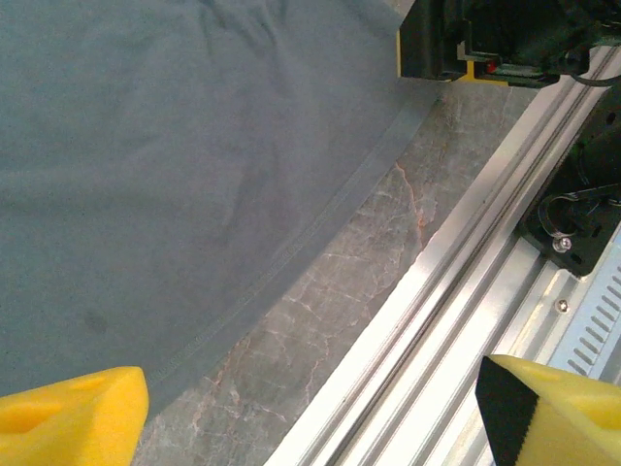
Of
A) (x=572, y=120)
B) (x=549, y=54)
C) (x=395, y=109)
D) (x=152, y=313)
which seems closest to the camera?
(x=549, y=54)

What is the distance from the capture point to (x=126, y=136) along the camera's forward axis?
291 mm

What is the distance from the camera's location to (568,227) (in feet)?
1.030

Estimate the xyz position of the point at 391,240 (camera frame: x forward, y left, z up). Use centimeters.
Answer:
(30.4, -6.8, -0.5)

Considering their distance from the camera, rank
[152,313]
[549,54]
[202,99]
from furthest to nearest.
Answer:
[202,99] → [152,313] → [549,54]

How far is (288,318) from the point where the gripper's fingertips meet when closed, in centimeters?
18.6

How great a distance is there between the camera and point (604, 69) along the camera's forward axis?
383mm

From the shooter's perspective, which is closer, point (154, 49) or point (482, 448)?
point (482, 448)

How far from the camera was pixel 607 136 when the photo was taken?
12.18 inches

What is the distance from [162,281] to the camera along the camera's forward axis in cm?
27.0

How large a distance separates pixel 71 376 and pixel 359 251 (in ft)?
0.710

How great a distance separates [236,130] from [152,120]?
0.213 feet

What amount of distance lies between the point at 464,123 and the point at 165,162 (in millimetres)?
258

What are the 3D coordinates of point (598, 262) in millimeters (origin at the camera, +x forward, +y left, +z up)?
(326, -253, -25)

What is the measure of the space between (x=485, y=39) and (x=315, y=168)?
14.4 cm

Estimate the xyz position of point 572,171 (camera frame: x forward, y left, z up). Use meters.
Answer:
(0.332, -0.235, 0.055)

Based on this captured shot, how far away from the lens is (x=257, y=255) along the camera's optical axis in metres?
0.285

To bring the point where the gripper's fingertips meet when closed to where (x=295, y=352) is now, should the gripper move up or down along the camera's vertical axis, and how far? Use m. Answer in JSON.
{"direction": "down", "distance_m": 0.050}

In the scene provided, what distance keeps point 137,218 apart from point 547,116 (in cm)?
37.5

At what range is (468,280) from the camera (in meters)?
0.303

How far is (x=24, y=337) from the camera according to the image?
249 mm

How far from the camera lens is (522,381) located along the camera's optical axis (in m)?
0.075

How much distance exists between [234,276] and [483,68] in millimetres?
217

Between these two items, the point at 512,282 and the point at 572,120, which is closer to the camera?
the point at 512,282

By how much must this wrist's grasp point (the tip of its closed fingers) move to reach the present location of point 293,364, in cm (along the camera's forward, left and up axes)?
(17.7, 1.0, -5.8)

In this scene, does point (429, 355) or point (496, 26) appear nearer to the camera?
point (496, 26)

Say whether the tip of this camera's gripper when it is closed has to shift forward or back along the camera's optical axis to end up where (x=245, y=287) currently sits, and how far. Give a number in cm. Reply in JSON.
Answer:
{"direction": "forward", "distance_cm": 18.4}
